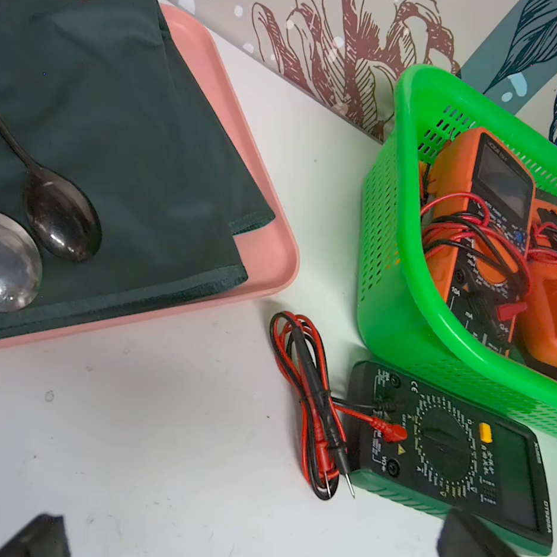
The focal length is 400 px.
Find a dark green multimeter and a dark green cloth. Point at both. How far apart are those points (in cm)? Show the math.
Dark green multimeter: at (469, 457), depth: about 27.5 cm
Dark green cloth: at (82, 71), depth: about 28.4 cm
Offset in the image plane: about 37.1 cm
Depth offset = 28.4 - 27.5 = 0.9 cm
Distance = sqrt(offset in the image plane^2 + depth offset^2) = sqrt(37.1^2 + 0.9^2) = 37.1 cm
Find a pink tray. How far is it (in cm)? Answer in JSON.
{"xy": [268, 247], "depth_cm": 30.5}
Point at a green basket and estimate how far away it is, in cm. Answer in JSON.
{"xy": [413, 333], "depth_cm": 25.6}
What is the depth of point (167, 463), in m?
0.216
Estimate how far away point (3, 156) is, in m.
0.238
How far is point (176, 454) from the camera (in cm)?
22.0
